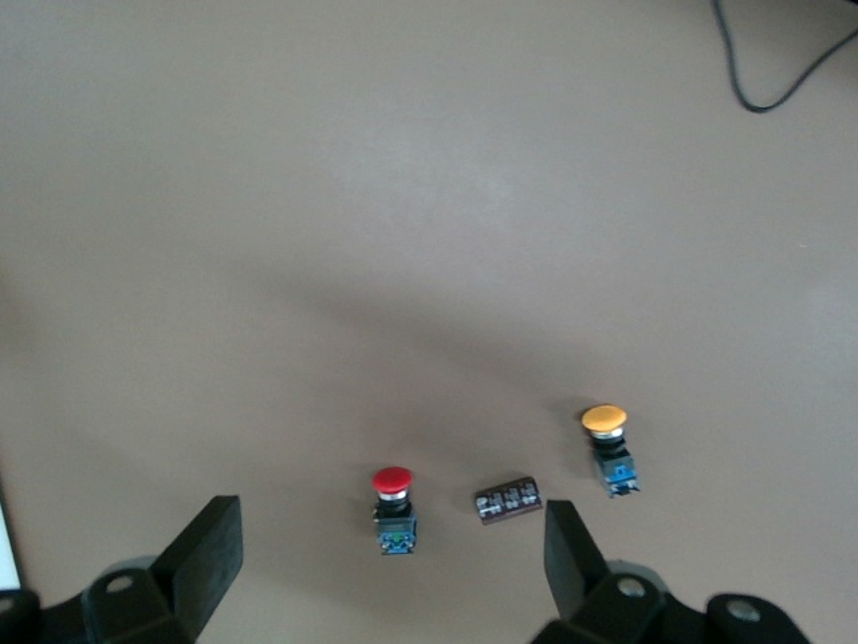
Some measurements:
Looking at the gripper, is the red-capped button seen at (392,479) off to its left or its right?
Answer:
Left.
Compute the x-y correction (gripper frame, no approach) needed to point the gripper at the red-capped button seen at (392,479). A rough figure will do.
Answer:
2 cm to the left / 13 cm down.
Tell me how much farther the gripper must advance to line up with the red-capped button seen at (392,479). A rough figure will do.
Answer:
32 cm.
